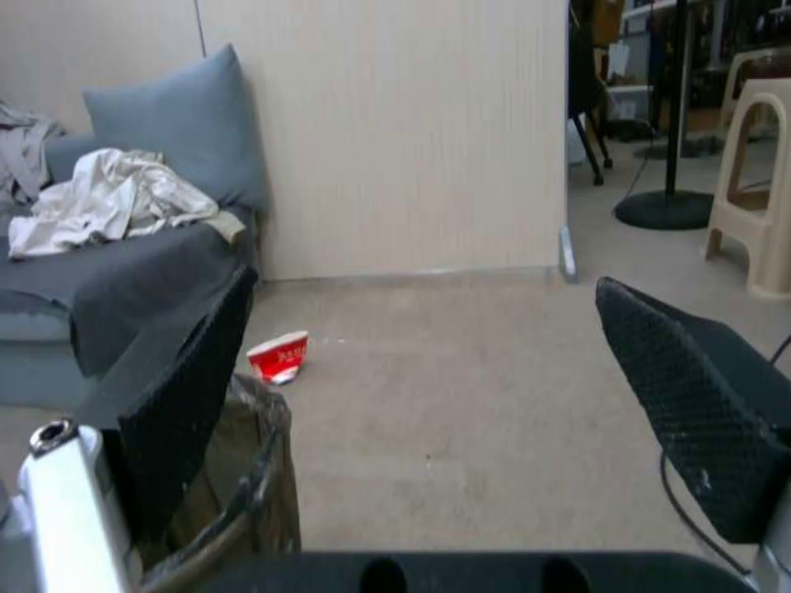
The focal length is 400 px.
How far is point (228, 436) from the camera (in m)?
0.526
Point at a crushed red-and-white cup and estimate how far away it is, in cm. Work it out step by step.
Pixel: (276, 359)
Endpoints: (255, 370), (305, 351)
Span in pixels = sqrt((305 - 255)^2 + (370 - 351)^2) = 53 px
Real span: about 13.5 cm
Distance = focal length * real span / span in pixels = 400 * 13.5 / 53 = 101.9 cm
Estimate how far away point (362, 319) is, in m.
1.293
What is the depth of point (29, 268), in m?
1.111
